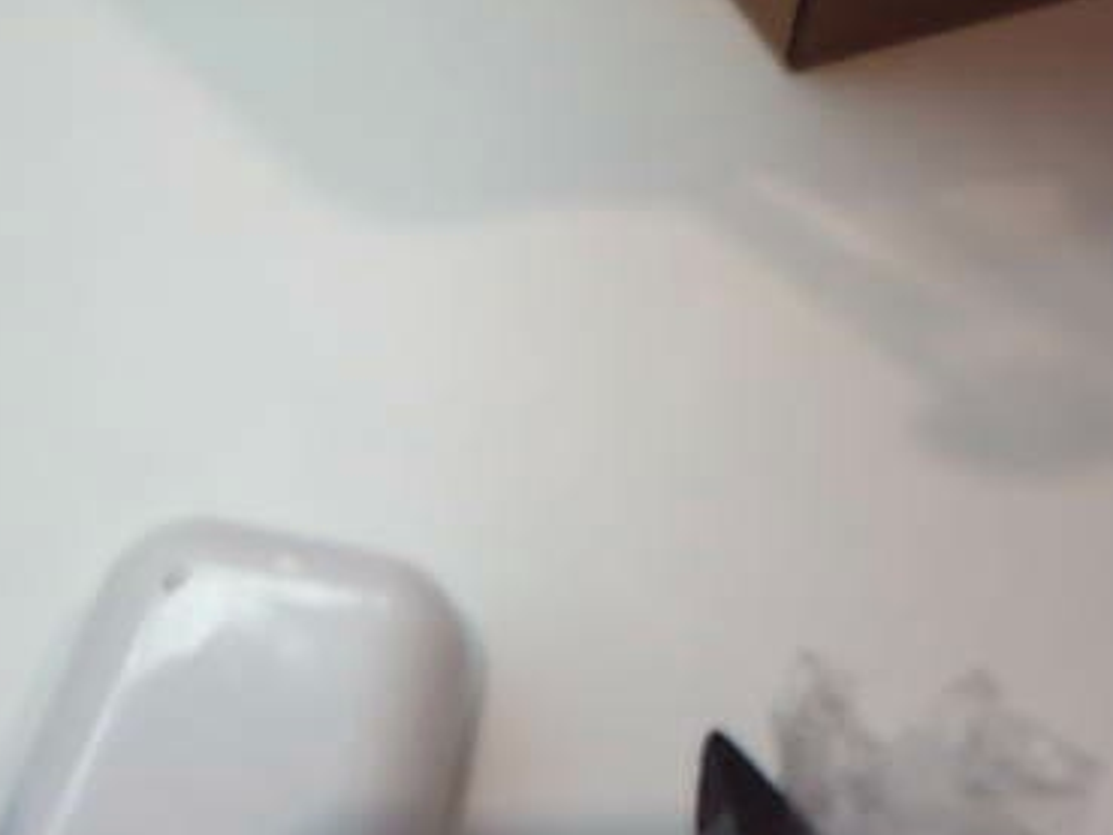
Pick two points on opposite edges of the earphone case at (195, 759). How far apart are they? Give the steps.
Actual size ≈ 4.7 cm
Opposite edges: (33, 727), (462, 813)
Apparent size = √((462 − 33)² + (813 − 727)²) = 438 px
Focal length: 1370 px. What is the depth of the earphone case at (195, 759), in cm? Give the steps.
Depth = focal length × actual size ÷ apparent size = 1370 × 4.7 ÷ 438 = 14.7 cm
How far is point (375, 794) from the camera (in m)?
0.138
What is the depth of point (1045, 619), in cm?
16.4
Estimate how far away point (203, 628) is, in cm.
14.7
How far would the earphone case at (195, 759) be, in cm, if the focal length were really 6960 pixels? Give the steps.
Depth = focal length × actual size ÷ apparent size = 6960 × 4.7 ÷ 438 = 74.7 cm
